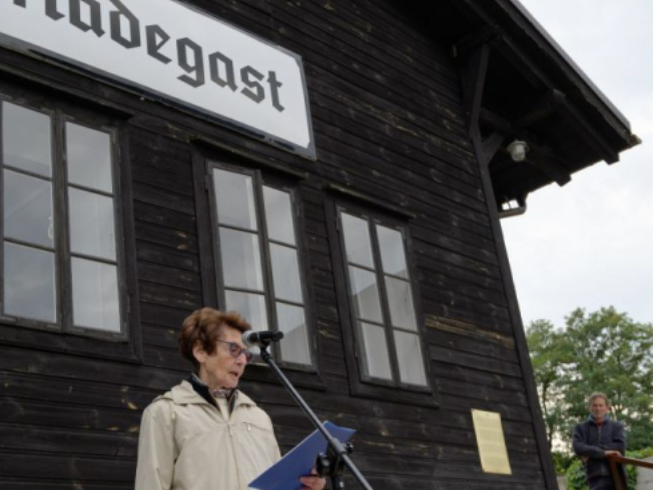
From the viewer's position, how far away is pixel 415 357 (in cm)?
683

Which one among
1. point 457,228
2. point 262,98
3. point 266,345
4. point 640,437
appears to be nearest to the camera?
point 266,345

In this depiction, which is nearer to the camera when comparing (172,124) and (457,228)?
(172,124)

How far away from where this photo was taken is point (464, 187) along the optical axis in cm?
816

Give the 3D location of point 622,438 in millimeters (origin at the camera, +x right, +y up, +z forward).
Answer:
(2416, -1577, 7618)

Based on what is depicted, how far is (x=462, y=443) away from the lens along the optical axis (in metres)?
6.75

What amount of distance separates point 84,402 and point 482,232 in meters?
4.39

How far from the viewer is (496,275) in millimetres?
8016

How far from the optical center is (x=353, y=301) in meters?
6.51

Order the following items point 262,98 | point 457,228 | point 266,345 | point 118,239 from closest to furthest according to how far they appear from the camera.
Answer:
1. point 266,345
2. point 118,239
3. point 262,98
4. point 457,228

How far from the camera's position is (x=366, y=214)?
7022mm

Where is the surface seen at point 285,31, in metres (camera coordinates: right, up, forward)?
(-0.31, 1.60, 7.13)

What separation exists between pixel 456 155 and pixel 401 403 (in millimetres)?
2714

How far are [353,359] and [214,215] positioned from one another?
135 centimetres

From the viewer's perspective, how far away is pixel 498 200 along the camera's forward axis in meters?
10.6

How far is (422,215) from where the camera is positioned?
754 centimetres

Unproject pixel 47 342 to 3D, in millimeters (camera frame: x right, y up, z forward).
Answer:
(-1371, -479, 4616)

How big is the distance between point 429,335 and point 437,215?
116 cm

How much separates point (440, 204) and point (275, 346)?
2503 millimetres

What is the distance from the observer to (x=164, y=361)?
202 inches

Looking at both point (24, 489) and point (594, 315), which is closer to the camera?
point (24, 489)

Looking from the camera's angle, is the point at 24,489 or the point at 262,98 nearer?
the point at 24,489

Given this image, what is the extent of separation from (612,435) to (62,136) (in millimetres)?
4946
